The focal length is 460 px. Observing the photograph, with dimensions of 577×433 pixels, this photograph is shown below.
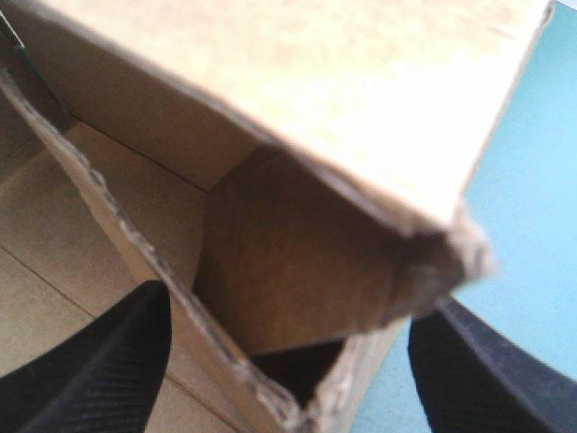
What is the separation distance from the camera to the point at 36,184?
307 mm

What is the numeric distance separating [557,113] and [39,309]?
1.260ft

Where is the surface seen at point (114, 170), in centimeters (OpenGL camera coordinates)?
(-11.2, 3.0, -29.8)

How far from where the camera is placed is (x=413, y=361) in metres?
0.120

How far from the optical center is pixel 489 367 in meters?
0.083

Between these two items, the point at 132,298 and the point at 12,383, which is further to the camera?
the point at 132,298

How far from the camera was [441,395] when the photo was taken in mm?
103

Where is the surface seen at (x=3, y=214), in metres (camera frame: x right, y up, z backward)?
(-0.181, 0.001, -0.296)

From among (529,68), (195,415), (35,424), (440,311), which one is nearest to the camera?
(35,424)

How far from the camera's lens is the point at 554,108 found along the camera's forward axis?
359 millimetres

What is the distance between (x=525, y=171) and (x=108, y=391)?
32.0cm

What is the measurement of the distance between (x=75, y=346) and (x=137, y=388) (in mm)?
20

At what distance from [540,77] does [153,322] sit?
0.385 m

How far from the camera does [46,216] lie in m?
0.297

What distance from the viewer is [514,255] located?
29.4 cm

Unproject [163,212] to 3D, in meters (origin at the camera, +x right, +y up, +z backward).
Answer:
(-0.078, 0.002, -0.290)

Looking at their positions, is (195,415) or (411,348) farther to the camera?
(195,415)

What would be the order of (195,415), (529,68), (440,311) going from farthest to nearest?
1. (529,68)
2. (195,415)
3. (440,311)

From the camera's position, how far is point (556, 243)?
30.0cm

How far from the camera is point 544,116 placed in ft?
1.163

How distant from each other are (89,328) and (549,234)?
0.969 ft

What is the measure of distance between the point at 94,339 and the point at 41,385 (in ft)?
0.052

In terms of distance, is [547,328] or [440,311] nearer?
[440,311]
